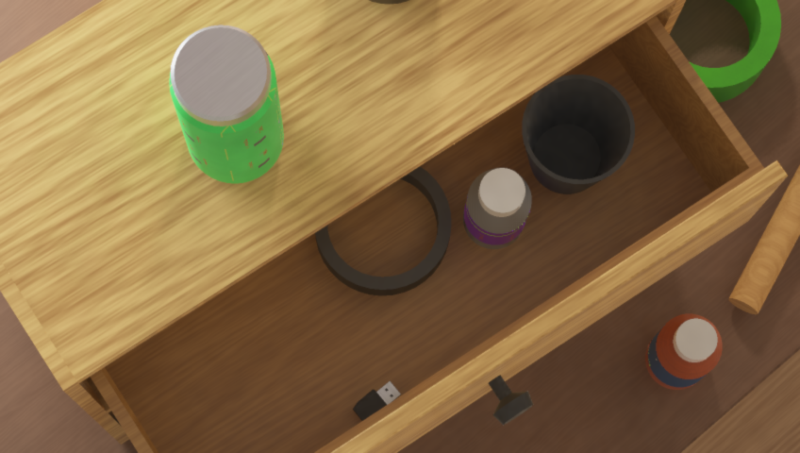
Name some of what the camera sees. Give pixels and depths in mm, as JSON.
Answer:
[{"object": "jar", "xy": [227, 103], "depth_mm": 1144}]

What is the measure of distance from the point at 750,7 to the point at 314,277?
0.434 meters

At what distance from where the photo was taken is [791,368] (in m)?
2.260

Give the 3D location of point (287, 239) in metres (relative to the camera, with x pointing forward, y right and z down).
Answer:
(1.280, -0.070, 0.008)

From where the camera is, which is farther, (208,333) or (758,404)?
(758,404)

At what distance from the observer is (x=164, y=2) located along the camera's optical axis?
4.300ft

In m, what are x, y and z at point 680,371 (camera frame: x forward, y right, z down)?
(1.508, 0.205, 0.106)

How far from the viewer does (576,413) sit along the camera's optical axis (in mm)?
1573

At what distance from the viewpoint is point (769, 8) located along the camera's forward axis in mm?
1593

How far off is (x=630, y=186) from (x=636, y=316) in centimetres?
17.7

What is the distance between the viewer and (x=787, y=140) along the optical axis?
1622 mm

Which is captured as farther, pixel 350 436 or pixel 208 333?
pixel 208 333

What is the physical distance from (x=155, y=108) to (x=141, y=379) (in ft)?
0.696

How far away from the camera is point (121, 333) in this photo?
126.6 cm

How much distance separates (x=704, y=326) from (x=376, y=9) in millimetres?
360

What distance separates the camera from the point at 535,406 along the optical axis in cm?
157.4

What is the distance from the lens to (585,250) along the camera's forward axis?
1.433 meters

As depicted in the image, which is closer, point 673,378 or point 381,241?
point 381,241
